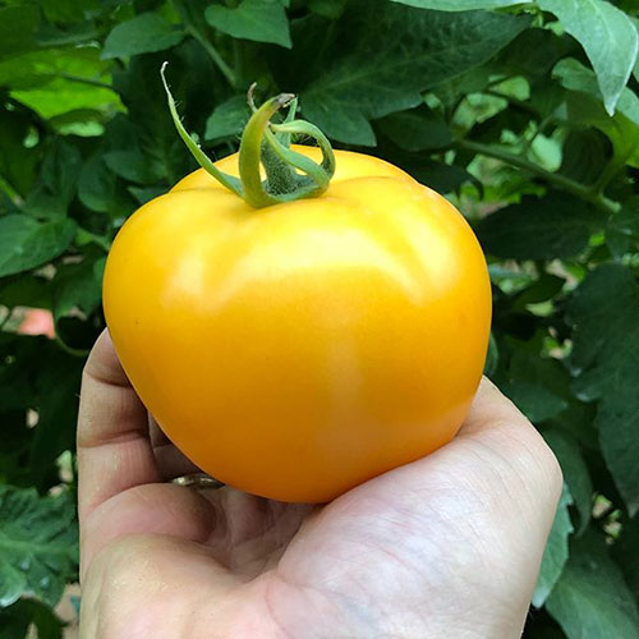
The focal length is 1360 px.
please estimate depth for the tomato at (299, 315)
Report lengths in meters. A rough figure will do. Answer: 0.34m
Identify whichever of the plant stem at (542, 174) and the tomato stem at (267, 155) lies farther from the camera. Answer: The plant stem
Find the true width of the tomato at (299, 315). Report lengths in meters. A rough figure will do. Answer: 0.09m
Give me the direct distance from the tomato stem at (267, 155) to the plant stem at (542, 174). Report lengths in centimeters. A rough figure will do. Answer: 15cm
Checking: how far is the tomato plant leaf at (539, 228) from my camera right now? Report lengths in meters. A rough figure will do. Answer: 0.48m
